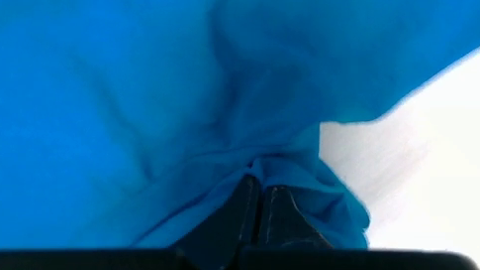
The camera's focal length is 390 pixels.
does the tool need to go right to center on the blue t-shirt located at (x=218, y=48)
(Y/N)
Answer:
N
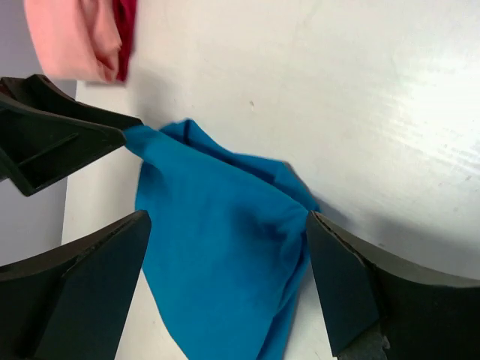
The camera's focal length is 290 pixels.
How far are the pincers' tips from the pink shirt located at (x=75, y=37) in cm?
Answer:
37.9
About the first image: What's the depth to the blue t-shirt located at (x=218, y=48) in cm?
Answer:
13.9
